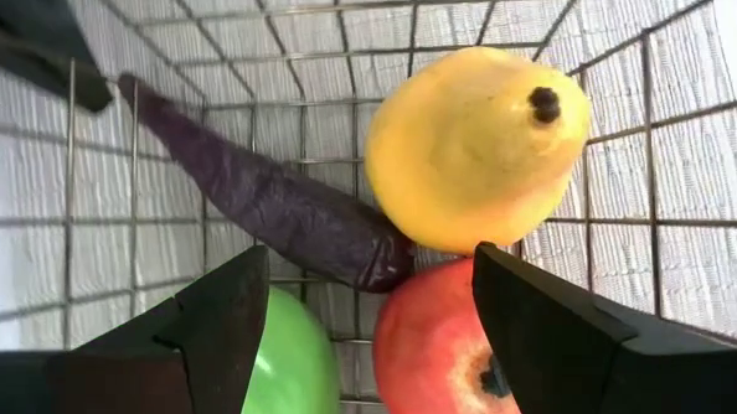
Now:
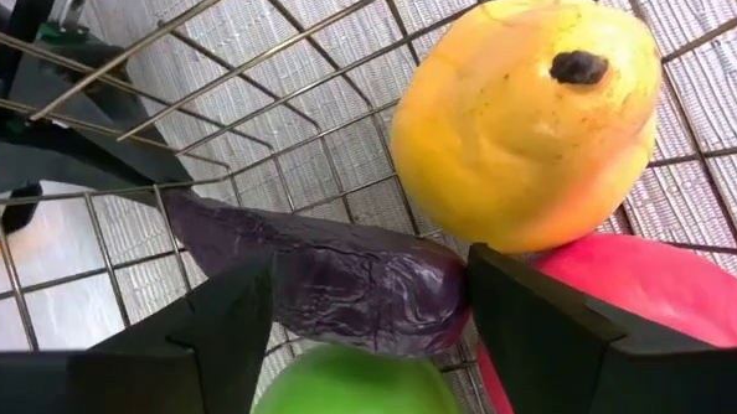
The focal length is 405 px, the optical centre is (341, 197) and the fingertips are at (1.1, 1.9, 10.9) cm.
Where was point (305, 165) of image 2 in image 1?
[278, 125]
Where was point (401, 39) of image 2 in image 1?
[407, 47]
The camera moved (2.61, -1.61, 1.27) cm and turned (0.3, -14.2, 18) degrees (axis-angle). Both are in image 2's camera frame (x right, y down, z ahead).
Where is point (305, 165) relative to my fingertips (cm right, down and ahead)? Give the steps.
Same point in image 1: (278, 125)
Lens distortion: small
Corrected for the turn = (278, 125) rotated by (-0.3, 14.2, -18) degrees = (359, 135)
Parallax in x = 359 − 305 = 54 px
Pixels from centre = 359 − 341 = 18 px
Depth = (focal length × move right − pixels from centre × move ahead) / parallax = (405 × 2.61 − 18 × 1.27) / 54 = (1057.05 − 22.86) / 54 = 1034.19 / 54 = 19.2 cm
Right of the camera = (x − centre x) × depth / focal length = (305 − 341) × 19.2 / 405 = -1.7 cm
Down from the camera = (y − centre y) × depth / focal length = (165 − 197) × 19.2 / 405 = -1.5 cm
From the fingertips = (right, down, depth) − fingertips = (-1.7, -1.5, 19.2) − (1.1, 1.9, 10.9) = (-2.8, -3.4, 8.3) cm
Between the fingers? no
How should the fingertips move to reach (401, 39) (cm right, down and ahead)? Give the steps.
Same point in image 1: (407, 47)
Lens distortion: small
Corrected for the turn = (407, 47) rotated by (-0.3, 14.2, -18) degrees = (460, 11)
Parallax in x = 460 − 401 = 59 px
Pixels from centre = 460 − 341 = 119 px
Depth = (focal length × move right − pixels from centre × move ahead) / parallax = (405 × 2.61 − 119 × 1.27) / 59 = (1057.05 − 151.13) / 59 = 905.92 / 59 = 15.4 cm
Right of the camera = (x − centre x) × depth / focal length = (401 − 341) × 15.4 / 405 = 2.3 cm
Down from the camera = (y − centre y) × depth / focal length = (39 − 197) × 15.4 / 405 = -6.0 cm
From the fingertips = (right, down, depth) − fingertips = (2.3, -6.0, 15.4) − (1.1, 1.9, 10.9) = (1.2, -7.9, 4.5) cm
Between the fingers? no
